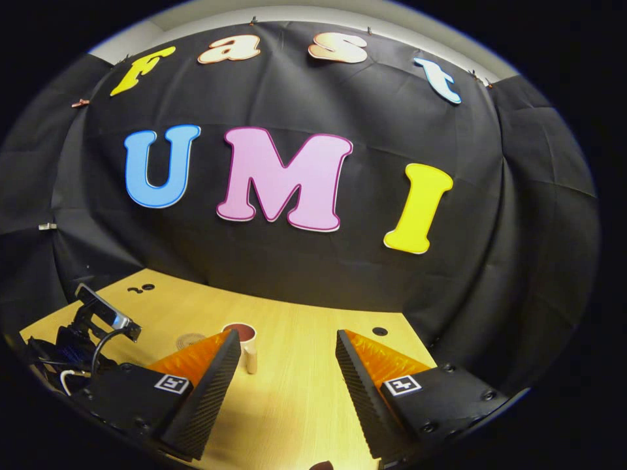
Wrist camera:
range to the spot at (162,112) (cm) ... 45.8
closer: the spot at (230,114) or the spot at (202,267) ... spot at (230,114)
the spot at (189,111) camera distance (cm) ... 46.5
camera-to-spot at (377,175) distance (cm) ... 54.3
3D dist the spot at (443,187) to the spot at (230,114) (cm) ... 68.0
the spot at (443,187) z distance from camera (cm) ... 54.3
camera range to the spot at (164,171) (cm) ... 51.2
